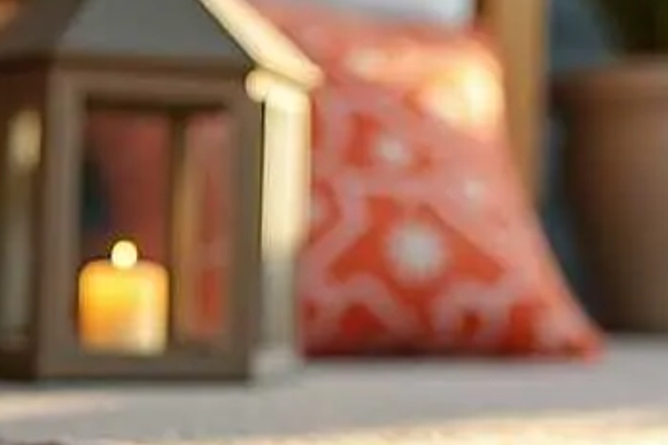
Q: How far from the camera would you say the coral patterned pillow seen at [389, 201] is, in meters? Number only.
A: 2.61
Q: How much farther than the point at [54, 270] is the point at [462, 299] from the camera, in meters? Number only.
A: 0.39
Q: Looking at this photo, what's the depth of the point at [62, 31], in meters? Number only.
A: 2.23
Q: How far into the scene is the point at [131, 216], counting from the camera, in meters? Number only.
A: 2.60
